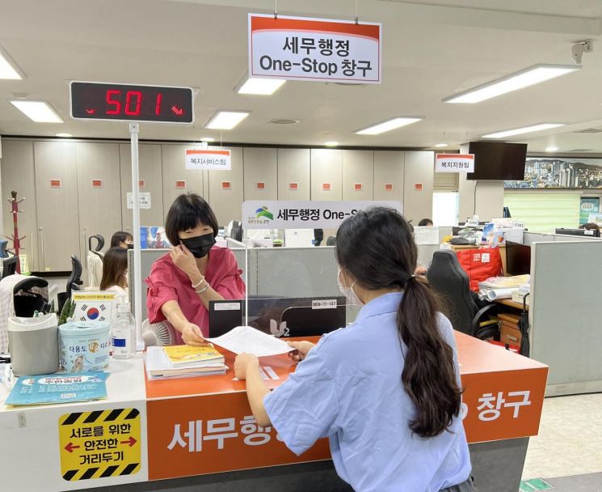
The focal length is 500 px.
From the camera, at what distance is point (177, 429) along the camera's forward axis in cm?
136

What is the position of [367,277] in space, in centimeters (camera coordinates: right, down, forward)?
(15, 7, 116)

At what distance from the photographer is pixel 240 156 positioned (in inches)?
401

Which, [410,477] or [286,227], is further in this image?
[286,227]

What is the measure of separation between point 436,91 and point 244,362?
15.8 ft

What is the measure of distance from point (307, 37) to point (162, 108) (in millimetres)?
1053

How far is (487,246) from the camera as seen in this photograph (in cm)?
536

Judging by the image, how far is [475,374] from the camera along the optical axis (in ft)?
5.10

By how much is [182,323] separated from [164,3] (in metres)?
2.01

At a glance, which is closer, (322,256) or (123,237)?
(322,256)

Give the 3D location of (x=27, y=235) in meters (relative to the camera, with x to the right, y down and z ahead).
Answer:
(-5.01, -0.20, 9.21)

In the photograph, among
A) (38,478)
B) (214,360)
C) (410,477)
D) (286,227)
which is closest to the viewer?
(410,477)

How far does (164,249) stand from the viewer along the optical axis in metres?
4.20

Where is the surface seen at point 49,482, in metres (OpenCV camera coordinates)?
(-0.65, 0.61, 1.29)

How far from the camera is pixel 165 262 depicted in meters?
2.21

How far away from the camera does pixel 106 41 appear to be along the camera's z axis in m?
3.56

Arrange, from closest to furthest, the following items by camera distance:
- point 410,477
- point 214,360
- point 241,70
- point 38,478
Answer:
point 410,477, point 38,478, point 214,360, point 241,70

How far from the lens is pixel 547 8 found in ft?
11.0

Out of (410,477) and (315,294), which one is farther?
(315,294)

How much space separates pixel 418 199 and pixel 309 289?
7.07 meters

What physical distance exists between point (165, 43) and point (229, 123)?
13.0 ft

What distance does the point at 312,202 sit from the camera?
2135 mm

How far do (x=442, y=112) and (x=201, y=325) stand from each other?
220 inches
